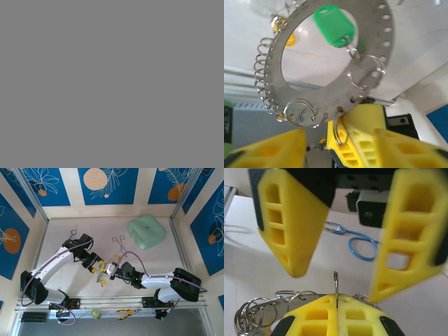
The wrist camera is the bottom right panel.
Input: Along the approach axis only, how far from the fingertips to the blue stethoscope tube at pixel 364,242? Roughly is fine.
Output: The blue stethoscope tube at pixel 364,242 is 0.39 m ahead.
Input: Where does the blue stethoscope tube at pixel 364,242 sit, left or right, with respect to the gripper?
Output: Going by the photo, right.
